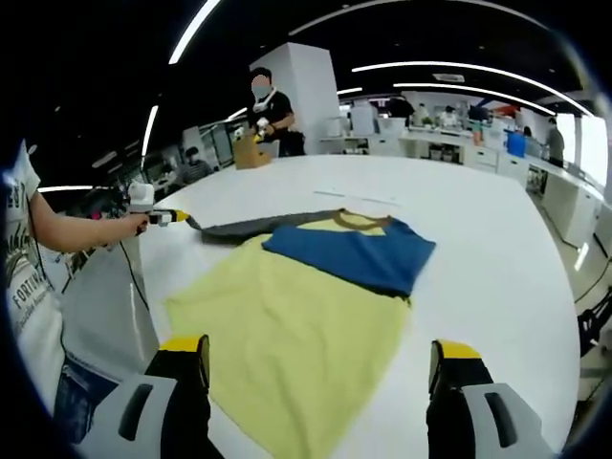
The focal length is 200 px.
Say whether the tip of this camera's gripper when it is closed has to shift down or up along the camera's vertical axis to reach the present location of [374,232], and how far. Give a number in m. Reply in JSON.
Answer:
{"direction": "up", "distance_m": 0.077}

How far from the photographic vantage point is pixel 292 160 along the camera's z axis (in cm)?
125.3

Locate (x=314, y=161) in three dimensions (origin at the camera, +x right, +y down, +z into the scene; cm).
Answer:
(-0.8, -47.3, 108.4)

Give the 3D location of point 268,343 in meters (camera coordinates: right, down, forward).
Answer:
(-0.057, 0.120, 0.220)

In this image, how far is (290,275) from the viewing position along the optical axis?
1.040 feet

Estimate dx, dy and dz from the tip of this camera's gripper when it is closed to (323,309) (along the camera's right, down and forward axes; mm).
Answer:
(-1, 28, 124)

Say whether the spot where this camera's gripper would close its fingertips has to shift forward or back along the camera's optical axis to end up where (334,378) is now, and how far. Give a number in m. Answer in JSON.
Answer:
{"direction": "forward", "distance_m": 0.045}

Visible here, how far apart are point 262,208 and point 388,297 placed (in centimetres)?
46.5

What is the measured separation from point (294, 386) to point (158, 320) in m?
0.282

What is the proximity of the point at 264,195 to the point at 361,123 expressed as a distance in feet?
6.871

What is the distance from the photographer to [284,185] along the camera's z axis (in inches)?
30.20

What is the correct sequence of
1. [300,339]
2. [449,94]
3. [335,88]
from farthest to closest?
[449,94]
[335,88]
[300,339]

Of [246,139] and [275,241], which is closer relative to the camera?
[275,241]

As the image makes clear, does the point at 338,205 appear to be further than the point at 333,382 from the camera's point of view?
Yes

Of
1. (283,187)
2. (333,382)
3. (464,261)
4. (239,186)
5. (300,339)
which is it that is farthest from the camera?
(239,186)

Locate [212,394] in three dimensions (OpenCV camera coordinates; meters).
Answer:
(-0.119, 0.173, 0.164)

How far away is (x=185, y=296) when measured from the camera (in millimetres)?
312

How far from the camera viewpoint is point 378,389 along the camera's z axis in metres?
0.154

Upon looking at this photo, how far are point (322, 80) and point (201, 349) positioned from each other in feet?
12.049

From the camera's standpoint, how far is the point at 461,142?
1.576 metres

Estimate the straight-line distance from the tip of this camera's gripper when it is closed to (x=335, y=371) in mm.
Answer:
91

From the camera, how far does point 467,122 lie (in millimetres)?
3595

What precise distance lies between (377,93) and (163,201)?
5848 millimetres

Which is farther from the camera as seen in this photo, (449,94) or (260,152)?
(449,94)

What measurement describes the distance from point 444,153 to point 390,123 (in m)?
2.583

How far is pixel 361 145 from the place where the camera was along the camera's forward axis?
2.868m

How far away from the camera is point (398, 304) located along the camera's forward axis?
0.232 meters
